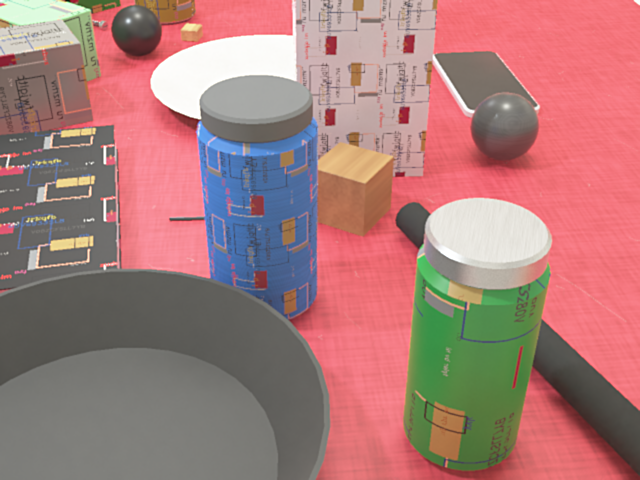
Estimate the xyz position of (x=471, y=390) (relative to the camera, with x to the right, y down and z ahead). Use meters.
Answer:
(0.072, 0.072, 0.384)

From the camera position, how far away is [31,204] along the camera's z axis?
0.593 meters

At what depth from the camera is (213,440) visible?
0.434 metres

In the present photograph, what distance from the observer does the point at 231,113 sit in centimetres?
44.1

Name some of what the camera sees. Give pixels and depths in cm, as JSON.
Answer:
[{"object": "phone", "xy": [477, 78], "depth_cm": 83.0}]

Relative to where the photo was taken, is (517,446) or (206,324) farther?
(206,324)

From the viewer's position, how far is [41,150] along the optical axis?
66.2cm

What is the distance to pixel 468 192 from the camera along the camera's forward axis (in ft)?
2.157

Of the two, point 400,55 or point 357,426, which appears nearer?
point 357,426

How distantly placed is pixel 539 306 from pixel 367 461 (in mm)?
130

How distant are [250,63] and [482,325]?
0.574 metres

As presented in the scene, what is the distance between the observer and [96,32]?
3.152ft

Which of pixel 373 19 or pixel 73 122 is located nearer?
pixel 373 19

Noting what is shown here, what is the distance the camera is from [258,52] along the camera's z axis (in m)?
0.877

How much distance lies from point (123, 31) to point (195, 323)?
48.4cm

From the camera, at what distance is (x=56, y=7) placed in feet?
2.675

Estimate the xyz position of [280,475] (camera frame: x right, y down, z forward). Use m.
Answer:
(-0.020, 0.120, 0.411)

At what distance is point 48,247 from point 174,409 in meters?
0.166
